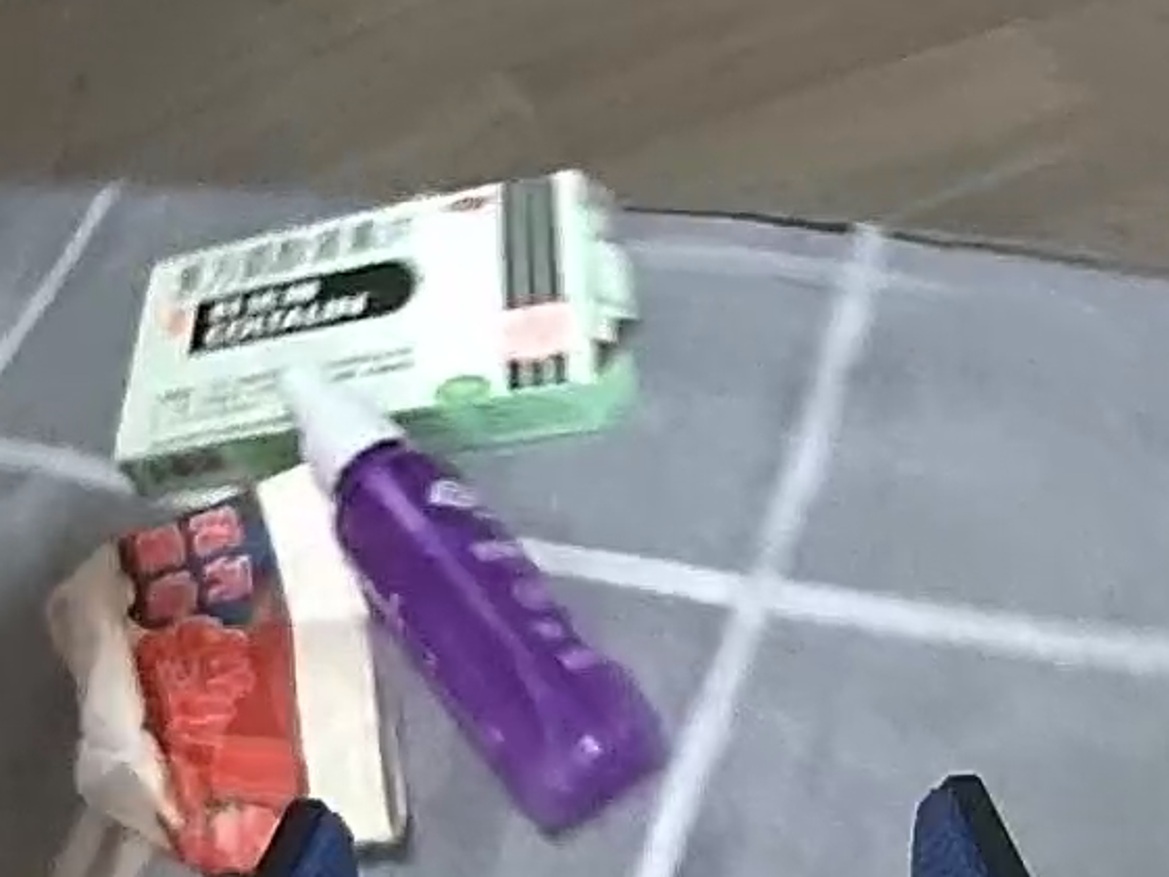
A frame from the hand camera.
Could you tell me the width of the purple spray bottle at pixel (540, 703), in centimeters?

3.3 cm

